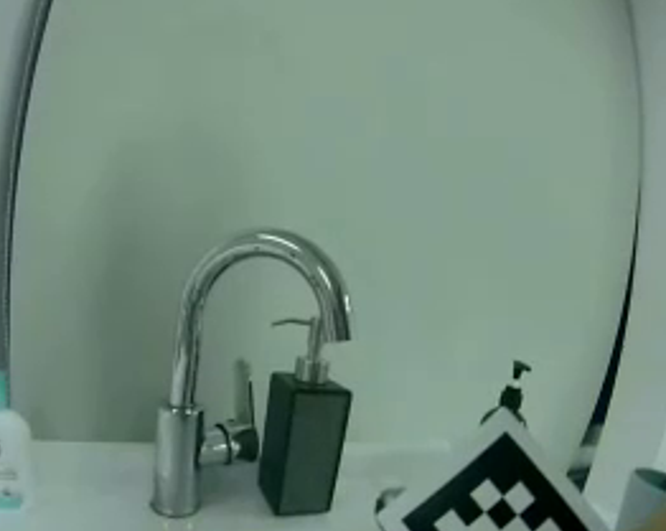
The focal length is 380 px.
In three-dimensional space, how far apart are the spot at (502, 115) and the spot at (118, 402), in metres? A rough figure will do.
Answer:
0.91 metres
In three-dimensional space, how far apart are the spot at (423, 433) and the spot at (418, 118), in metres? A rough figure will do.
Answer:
0.60 metres
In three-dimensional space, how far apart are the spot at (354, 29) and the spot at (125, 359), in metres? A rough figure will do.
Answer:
0.67 metres
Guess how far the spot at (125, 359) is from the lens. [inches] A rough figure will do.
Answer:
19 inches
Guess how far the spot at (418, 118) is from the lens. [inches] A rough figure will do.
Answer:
28 inches
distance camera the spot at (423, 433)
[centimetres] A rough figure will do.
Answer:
72 centimetres
